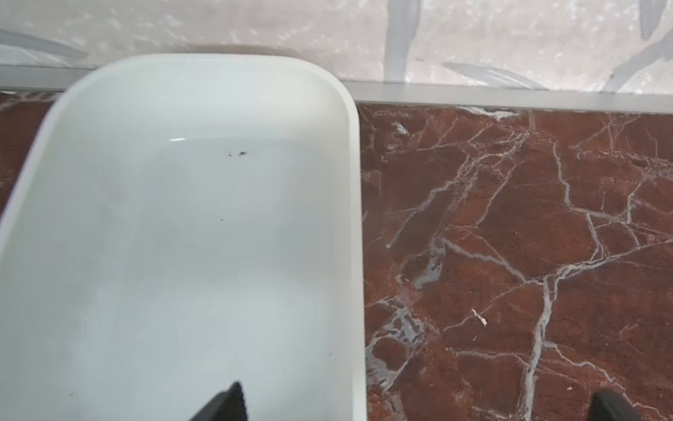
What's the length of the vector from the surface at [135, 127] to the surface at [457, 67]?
My estimate is 0.244 meters.
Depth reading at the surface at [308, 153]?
0.311 meters from the camera.
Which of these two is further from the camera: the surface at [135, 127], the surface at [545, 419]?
That's the surface at [135, 127].
